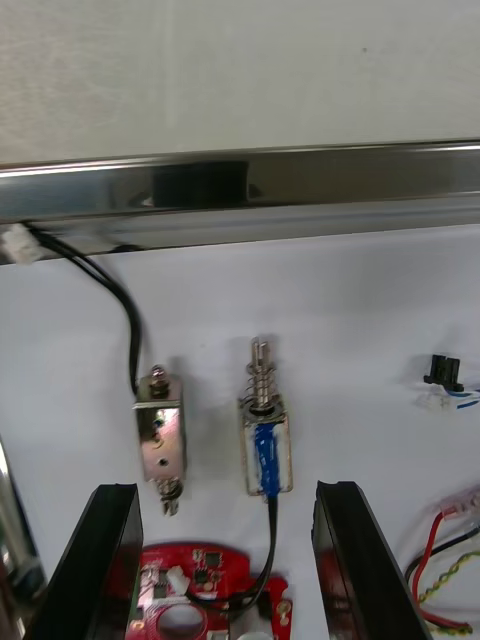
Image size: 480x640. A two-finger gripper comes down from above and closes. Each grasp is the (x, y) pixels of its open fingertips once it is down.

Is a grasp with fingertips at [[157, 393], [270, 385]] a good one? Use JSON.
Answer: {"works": false, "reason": "finger_hits_object"}

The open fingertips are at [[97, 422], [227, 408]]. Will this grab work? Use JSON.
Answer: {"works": true}

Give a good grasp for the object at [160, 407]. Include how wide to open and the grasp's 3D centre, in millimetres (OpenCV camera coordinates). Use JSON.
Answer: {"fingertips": [[103, 411], [217, 401]], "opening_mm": 37, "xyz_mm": [-22, 31, 127]}

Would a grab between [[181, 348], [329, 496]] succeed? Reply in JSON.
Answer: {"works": false, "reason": "blocked"}

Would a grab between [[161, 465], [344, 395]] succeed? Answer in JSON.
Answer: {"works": false, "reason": "blocked"}

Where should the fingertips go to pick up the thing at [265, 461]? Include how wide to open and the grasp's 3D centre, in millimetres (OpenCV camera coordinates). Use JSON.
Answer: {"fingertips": [[207, 423], [318, 414]], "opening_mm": 38, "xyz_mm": [11, 36, 132]}

